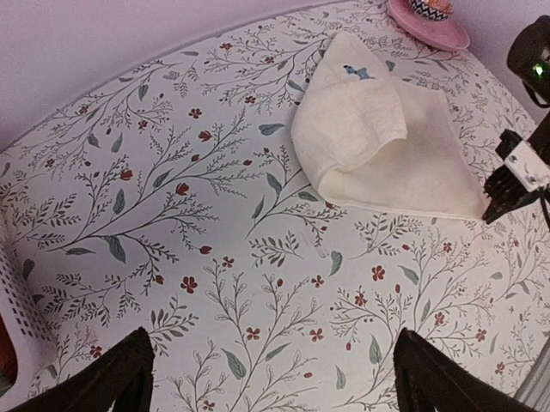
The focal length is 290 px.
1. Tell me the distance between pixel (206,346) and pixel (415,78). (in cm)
approx 49.5 cm
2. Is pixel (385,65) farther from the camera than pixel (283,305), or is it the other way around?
Pixel (385,65) sits farther back.
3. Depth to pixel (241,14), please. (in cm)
About 44.4 cm from the camera.
